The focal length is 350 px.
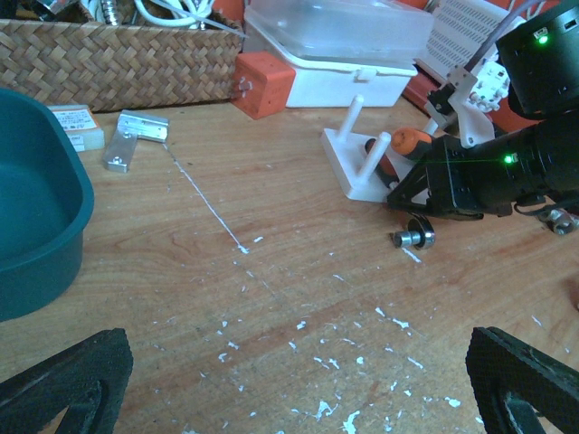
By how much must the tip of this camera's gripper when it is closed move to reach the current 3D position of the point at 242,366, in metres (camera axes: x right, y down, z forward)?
(-0.035, 0.059, 0.130)

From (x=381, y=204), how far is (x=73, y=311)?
1.016 ft

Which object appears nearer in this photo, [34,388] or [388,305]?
[34,388]

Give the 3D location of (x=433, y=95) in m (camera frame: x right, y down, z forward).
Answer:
(0.130, -0.119, 0.331)

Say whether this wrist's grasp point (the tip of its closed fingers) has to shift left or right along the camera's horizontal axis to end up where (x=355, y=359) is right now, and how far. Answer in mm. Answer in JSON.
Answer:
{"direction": "right", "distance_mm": 42}

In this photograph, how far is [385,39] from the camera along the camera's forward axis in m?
0.499

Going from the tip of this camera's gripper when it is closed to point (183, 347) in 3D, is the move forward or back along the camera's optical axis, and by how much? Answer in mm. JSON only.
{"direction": "forward", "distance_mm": 126}

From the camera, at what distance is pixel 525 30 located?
0.230 meters

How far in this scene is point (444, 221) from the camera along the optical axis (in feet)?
1.385

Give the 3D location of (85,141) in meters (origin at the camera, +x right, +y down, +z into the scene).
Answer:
(-0.186, -0.071, 0.309)

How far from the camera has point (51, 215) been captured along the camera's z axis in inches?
9.96

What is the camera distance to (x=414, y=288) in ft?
1.064

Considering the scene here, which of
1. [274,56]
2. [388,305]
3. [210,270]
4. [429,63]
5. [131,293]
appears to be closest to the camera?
[131,293]

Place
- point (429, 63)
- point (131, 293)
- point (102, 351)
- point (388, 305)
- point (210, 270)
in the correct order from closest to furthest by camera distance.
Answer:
point (102, 351) → point (131, 293) → point (210, 270) → point (388, 305) → point (429, 63)

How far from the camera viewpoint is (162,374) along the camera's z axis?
20.7cm

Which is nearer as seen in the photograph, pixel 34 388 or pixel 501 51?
pixel 34 388

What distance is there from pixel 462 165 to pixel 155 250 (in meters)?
0.260

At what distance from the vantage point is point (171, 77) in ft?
1.205

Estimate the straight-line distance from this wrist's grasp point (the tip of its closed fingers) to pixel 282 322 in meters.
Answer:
0.167

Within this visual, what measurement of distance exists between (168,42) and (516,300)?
0.436 m

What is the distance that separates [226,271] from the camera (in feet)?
0.896

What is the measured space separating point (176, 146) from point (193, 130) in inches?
1.53

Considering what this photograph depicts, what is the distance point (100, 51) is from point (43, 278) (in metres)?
0.223

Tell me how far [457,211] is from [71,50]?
1.158 feet

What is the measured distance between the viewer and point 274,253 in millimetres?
302

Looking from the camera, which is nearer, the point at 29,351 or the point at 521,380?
the point at 521,380

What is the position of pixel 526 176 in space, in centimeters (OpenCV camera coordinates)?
(17.2, -3.3, 26.1)
